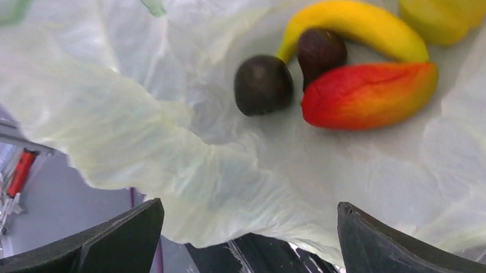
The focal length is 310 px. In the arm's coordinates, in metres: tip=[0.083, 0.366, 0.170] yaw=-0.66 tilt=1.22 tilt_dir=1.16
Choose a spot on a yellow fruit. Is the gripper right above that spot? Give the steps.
Yellow fruit: pixel (443, 19)
Going straight down, the gripper lands at: (352, 230)
Error right in the image ≈ 0.097 m
Error up in the image ≈ 0.157 m
Image right, in the arm's axes = (cos(yaw), sin(yaw)) = (cos(-0.66), sin(-0.66)) = (0.790, -0.613)
Image up, in the arm's axes = (-sin(yaw), cos(yaw)) = (0.613, 0.790)
Move = error right × image right + error up × image up = 0.097 × (0.790, -0.613) + 0.157 × (0.613, 0.790) = (0.173, 0.065) m
Goal = tip + move = (0.083, 0.366) + (0.173, 0.065) = (0.256, 0.431) m
Length of the move = √(0.173² + 0.065²) = 0.185 m
Lined up (within 0.02 m)? 0.185 ≥ 0.02, so no
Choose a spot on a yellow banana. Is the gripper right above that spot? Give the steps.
Yellow banana: pixel (361, 21)
Going straight down, the gripper lands at: (352, 230)
Error right in the image ≈ 0.035 m
Error up in the image ≈ 0.179 m
Image right, in the arm's axes = (cos(yaw), sin(yaw)) = (cos(-0.66), sin(-0.66)) = (0.790, -0.613)
Image up, in the arm's axes = (-sin(yaw), cos(yaw)) = (0.613, 0.790)
Move = error right × image right + error up × image up = 0.035 × (0.790, -0.613) + 0.179 × (0.613, 0.790) = (0.137, 0.120) m
Goal = tip + move = (0.083, 0.366) + (0.137, 0.120) = (0.220, 0.486) m
Length of the move = √(0.137² + 0.120²) = 0.182 m
Lined up (within 0.02 m)? 0.182 ≥ 0.02, so no
